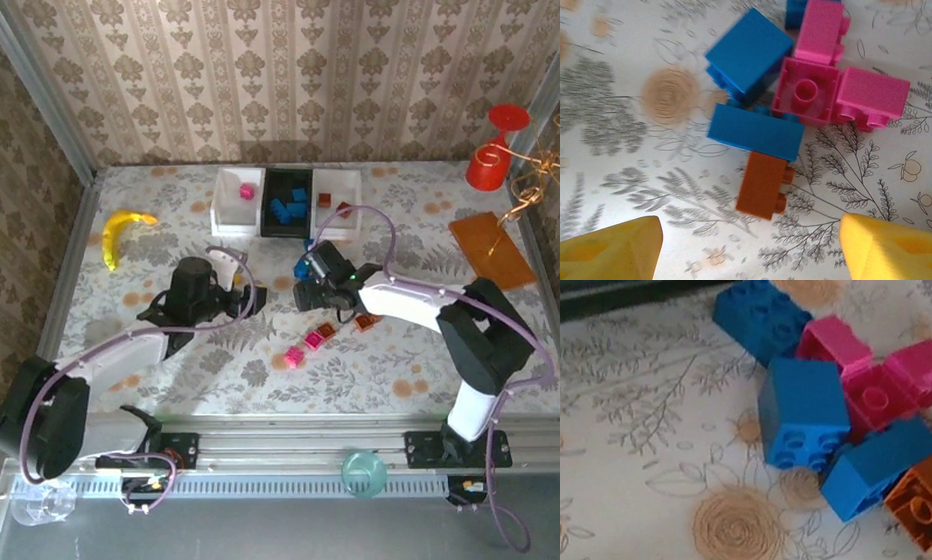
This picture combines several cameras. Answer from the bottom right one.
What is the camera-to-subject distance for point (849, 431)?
0.849 feet

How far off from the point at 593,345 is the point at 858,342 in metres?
0.131

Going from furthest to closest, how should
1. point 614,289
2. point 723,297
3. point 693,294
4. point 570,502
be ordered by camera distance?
point 693,294 > point 723,297 > point 614,289 > point 570,502

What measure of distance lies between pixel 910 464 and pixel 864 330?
11.8cm

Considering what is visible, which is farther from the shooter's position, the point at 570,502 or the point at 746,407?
the point at 746,407

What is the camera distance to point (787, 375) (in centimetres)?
24.8

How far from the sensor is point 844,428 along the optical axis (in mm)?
236

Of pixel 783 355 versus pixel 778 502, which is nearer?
pixel 778 502

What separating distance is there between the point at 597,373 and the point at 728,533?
10.2 centimetres

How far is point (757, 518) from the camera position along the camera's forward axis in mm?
238

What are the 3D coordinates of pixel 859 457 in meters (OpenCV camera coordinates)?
(0.048, 0.016, 0.227)

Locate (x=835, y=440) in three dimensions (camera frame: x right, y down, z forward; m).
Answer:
(0.039, 0.009, 0.236)

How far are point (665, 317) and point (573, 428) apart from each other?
85 millimetres

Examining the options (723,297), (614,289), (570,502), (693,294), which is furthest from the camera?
(693,294)

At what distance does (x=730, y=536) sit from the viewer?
0.230 meters

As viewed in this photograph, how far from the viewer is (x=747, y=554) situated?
0.743 feet

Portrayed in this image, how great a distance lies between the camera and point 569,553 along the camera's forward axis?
0.699 feet

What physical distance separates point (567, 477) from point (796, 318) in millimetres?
137

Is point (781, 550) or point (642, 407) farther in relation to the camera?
point (642, 407)

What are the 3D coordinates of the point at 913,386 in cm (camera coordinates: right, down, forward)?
(8.1, -1.6, 26.4)

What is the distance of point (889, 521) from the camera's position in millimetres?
248

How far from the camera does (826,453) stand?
0.248 m

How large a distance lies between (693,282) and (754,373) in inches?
2.11
